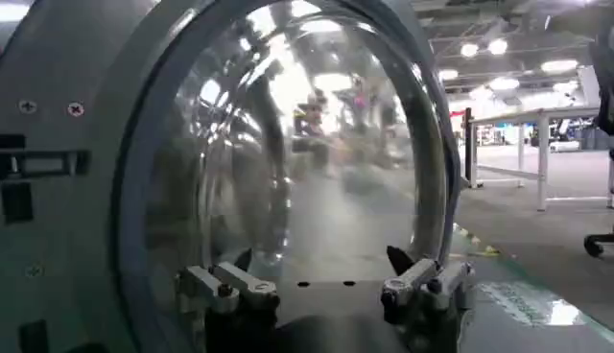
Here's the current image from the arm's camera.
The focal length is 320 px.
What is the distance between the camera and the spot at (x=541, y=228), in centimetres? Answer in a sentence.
The depth of the spot at (x=541, y=228) is 193.9 centimetres.
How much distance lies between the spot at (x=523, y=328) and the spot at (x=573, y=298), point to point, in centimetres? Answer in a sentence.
In the real scene, the spot at (x=523, y=328) and the spot at (x=573, y=298) are separated by 31.7 centimetres, point to point.
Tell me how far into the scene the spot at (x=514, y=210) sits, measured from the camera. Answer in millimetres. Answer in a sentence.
The range from the camera to the spot at (x=514, y=210) is 2468 millimetres.
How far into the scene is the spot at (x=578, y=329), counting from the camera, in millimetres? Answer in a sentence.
From where the picture was taken, the spot at (x=578, y=329) is about 947 millimetres away.
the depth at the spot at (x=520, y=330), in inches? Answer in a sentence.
The estimated depth of the spot at (x=520, y=330) from the camera is 38.0 inches.
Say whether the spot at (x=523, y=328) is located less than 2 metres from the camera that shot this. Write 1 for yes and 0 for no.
1
